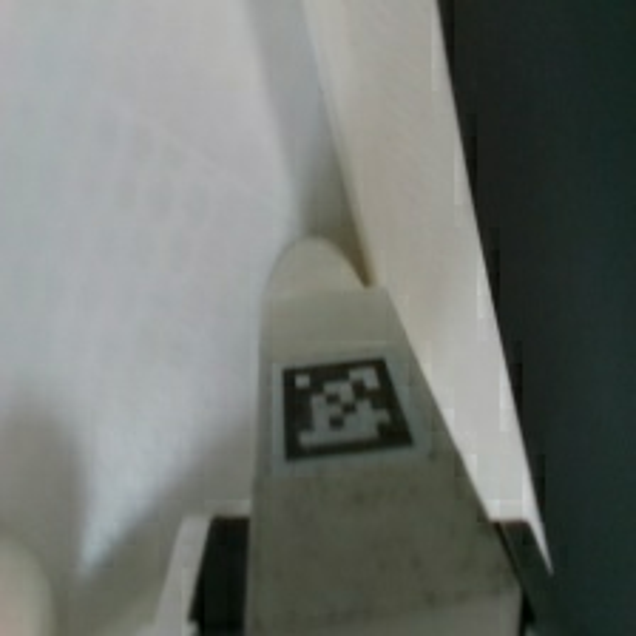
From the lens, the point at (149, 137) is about 13 cm away.
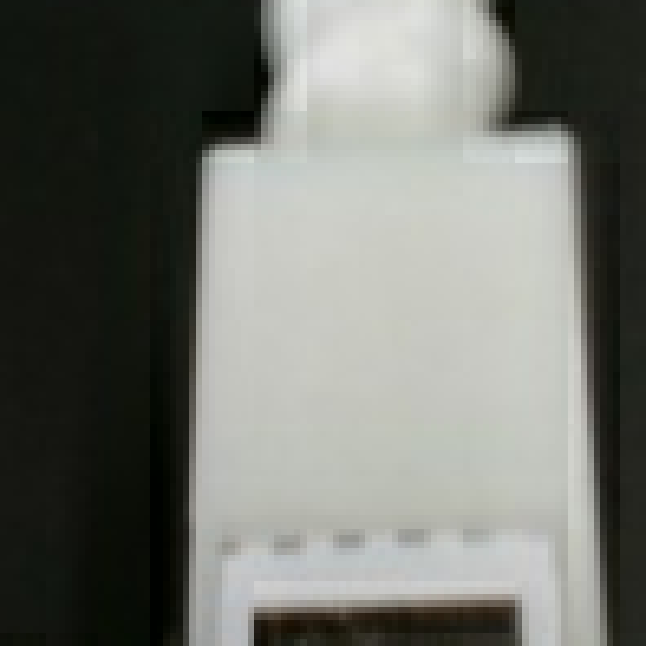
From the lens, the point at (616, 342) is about 11 cm away.
